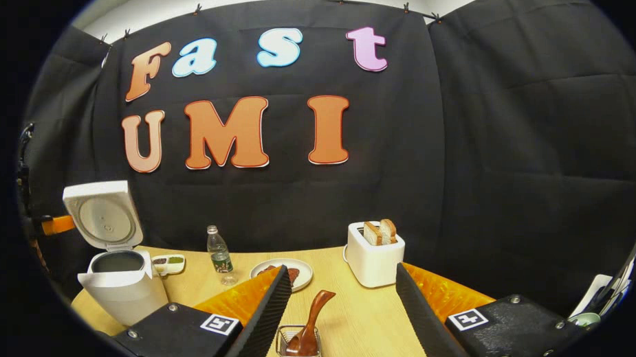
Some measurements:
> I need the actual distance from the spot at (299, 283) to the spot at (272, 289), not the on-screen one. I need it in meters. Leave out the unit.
0.556
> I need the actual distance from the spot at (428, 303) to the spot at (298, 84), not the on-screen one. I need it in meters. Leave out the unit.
0.886
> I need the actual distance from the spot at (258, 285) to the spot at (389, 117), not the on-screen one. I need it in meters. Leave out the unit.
0.892
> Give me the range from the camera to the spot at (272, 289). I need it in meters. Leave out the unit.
0.112
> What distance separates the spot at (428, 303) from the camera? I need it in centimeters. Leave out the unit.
8.3
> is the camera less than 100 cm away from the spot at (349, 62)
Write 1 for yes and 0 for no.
1
